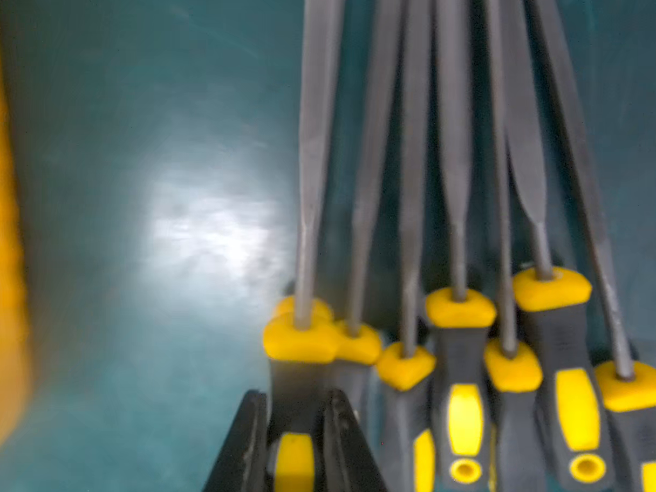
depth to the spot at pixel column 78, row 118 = 100 mm
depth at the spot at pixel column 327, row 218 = 110 mm
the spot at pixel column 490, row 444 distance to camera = 111 mm
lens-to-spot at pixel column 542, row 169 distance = 95 mm
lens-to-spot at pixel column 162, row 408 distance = 140 mm
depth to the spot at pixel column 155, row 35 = 92 mm
